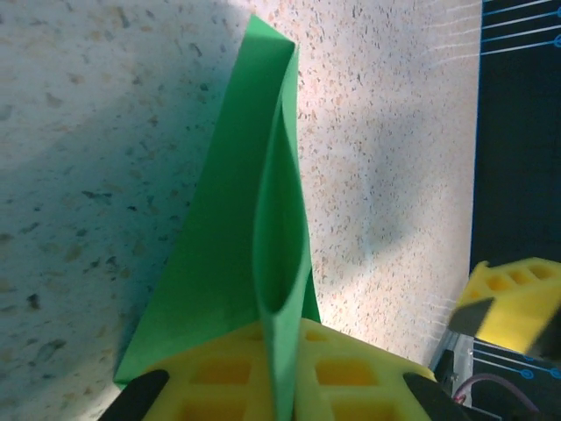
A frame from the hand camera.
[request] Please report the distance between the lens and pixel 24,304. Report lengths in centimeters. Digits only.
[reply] 7.1
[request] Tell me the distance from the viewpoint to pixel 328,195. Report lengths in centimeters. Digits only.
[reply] 16.8
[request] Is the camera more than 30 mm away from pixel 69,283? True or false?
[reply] true
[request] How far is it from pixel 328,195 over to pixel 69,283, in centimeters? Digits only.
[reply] 11.8
